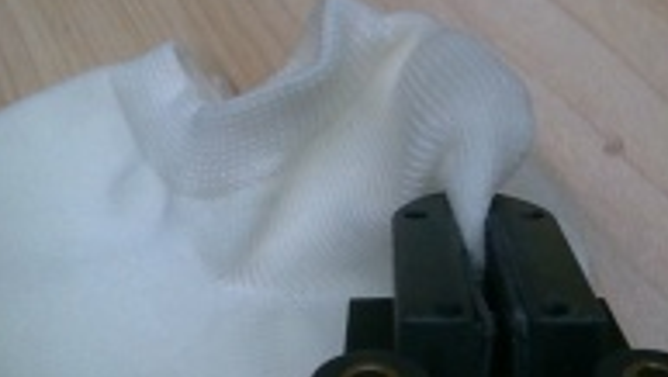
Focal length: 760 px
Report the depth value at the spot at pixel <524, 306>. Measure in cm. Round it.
The spot at pixel <524, 306> sits about 7 centimetres away.
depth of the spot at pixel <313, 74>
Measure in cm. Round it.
Depth: 10 centimetres.
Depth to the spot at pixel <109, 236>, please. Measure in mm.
It's roughly 115 millimetres from the lens.
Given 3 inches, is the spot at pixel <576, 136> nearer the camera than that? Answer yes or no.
No
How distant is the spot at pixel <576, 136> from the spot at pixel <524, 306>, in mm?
About 82 millimetres apart.
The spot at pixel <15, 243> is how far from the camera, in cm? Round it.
12 centimetres.
